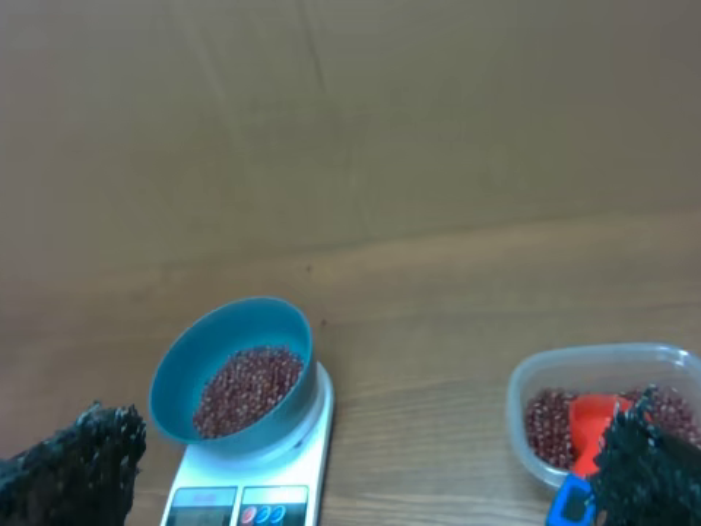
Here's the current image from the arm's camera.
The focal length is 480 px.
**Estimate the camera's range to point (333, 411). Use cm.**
51.3

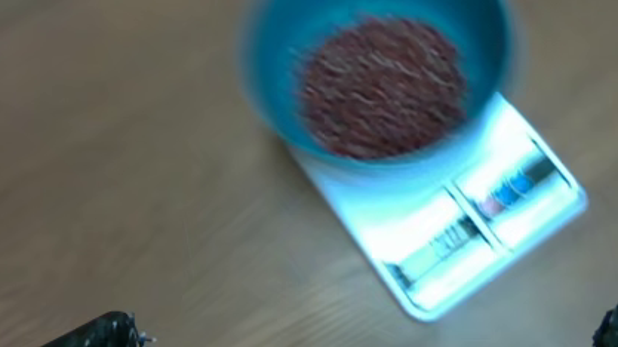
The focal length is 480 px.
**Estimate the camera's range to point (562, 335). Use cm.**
30.5

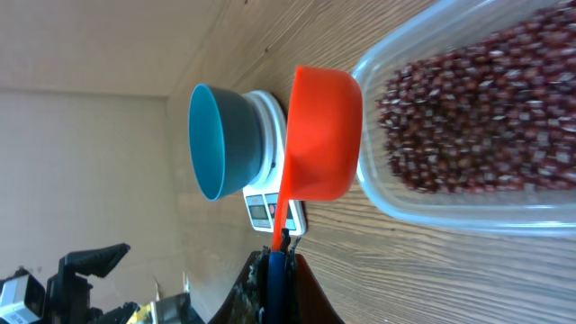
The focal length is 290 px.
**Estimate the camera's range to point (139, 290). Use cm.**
106.4

